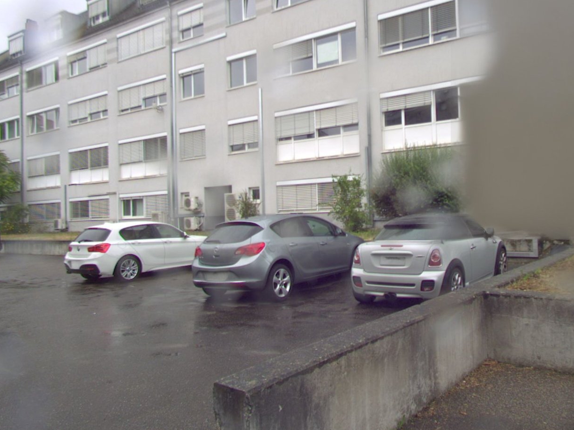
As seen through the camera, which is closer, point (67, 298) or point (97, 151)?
point (97, 151)

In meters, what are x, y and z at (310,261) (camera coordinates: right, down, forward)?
(0.46, 0.84, 8.79)

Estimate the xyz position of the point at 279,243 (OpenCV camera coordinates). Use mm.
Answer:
(-106, 468, 8108)

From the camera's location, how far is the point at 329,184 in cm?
2056

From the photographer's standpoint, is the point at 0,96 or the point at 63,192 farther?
the point at 0,96

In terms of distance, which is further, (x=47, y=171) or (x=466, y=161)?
(x=47, y=171)

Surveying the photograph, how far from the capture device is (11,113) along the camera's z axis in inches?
1391

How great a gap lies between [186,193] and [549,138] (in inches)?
675

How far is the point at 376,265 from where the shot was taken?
700 cm

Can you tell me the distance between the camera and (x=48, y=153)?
32499mm

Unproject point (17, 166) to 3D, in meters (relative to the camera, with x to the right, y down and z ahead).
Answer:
(-19.44, -3.43, 35.29)

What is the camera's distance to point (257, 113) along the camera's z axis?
70.9ft

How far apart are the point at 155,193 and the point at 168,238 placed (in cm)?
1394

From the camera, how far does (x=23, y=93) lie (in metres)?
34.4

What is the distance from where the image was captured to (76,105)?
30616 millimetres

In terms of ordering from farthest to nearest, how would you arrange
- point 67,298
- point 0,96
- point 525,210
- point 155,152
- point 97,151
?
point 0,96 > point 67,298 > point 97,151 > point 155,152 > point 525,210

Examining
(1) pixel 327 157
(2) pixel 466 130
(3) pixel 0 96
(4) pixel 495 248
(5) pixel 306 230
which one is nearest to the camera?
(4) pixel 495 248

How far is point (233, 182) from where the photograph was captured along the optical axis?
74.1ft

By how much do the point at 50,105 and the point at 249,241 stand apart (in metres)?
29.6

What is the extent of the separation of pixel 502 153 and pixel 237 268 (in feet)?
37.3

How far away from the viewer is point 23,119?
113ft

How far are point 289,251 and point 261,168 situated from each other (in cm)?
1363

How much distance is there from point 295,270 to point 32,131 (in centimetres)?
3277
